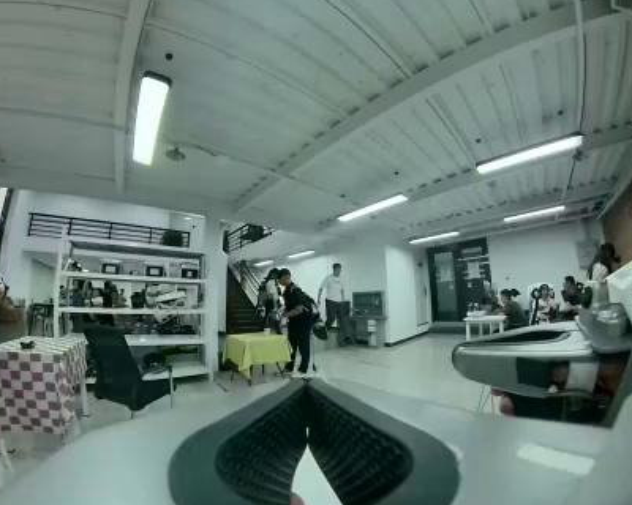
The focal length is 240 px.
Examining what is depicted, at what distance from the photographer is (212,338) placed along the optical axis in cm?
335.0

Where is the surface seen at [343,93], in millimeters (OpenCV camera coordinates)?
(250, -1426, 1937)

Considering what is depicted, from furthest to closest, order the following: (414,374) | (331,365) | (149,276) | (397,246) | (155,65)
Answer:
(397,246)
(331,365)
(414,374)
(149,276)
(155,65)

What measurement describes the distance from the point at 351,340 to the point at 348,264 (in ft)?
6.220

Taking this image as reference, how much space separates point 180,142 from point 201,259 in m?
1.891

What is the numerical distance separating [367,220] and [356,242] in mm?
843

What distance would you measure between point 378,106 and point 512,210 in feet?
13.855

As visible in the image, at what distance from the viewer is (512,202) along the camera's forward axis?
4194mm

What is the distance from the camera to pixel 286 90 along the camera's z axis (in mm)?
1868

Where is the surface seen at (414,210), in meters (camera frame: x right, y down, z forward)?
(2.068, -0.894, 4.807)

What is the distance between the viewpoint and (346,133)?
7.285 ft

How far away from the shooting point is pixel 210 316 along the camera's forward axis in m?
3.438

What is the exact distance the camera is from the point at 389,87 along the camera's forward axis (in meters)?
1.844

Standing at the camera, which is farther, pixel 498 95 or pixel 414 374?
pixel 414 374

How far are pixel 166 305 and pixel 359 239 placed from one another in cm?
452.2

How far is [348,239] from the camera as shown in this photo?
20.210 feet

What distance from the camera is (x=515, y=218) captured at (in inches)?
165.26

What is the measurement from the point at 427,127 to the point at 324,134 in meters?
1.123

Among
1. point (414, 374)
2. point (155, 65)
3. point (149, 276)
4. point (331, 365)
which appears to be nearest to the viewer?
point (155, 65)

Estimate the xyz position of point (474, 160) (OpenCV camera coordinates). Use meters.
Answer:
(2.174, -1.293, 2.860)

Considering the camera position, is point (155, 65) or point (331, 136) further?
point (331, 136)

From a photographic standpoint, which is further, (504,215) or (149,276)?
(504,215)

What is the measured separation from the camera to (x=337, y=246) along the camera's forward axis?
632.8cm
